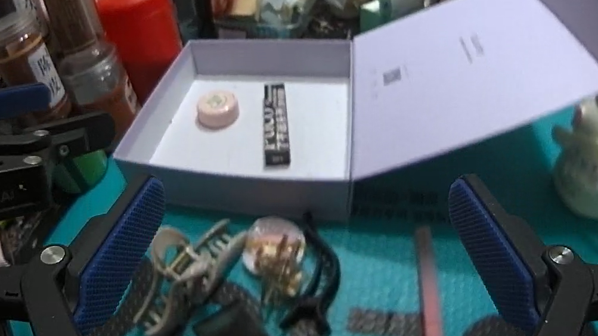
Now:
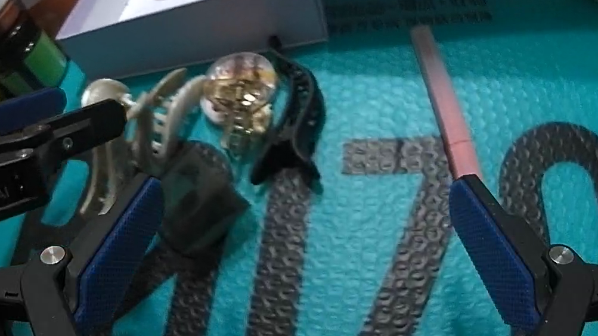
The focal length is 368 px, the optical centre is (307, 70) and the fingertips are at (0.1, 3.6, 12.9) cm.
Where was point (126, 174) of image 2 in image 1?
[179, 302]
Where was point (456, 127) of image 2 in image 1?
[432, 311]
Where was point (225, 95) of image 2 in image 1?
[266, 257]
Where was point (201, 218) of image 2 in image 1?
out of view
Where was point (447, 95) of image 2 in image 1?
[431, 286]
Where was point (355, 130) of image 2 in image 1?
[359, 300]
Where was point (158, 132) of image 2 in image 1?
[207, 272]
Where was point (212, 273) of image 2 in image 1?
out of view
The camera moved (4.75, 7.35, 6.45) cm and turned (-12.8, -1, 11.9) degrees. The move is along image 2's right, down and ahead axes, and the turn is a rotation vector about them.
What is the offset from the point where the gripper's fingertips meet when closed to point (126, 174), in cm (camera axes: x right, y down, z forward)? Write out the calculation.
Match in image 1: (179, 302)
Lens distortion: large, but it has little effect on this depth
With the camera's turn undone = (179, 302) rotated by (12.8, 1, -11.9) degrees = (236, 217)
Shift in x = 236 - 126 = 110 px
Pixels from centre = 236 - 307 = -71 px
Depth = (focal length * move right - pixels from centre * move ahead) / shift = (368 * 4.75 - (-71) * 6.45) / 110 = (1748 - (-457.95)) / 110 = 2205.95 / 110 = 20.1 cm
Right of the camera ≈ -11.1 cm
Down from the camera ≈ 6.4 cm
From the fingertips = (right, down, depth) - fingertips = (-11.1, 6.4, 20.1) - (0.1, 3.6, 12.9) = (-11.2, 2.8, 7.2) cm
Between the fingers? no
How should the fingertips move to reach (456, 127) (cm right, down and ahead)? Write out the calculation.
Match in image 1: (432, 311)
Lens distortion: too large to triangulate
Depth ≈ 18.1 cm
Right of the camera ≈ 7.8 cm
Down from the camera ≈ 3.0 cm
From the fingertips = (right, down, depth) - fingertips = (7.8, 3.0, 18.1) - (0.1, 3.6, 12.9) = (7.7, -0.6, 5.2) cm
Between the fingers? no
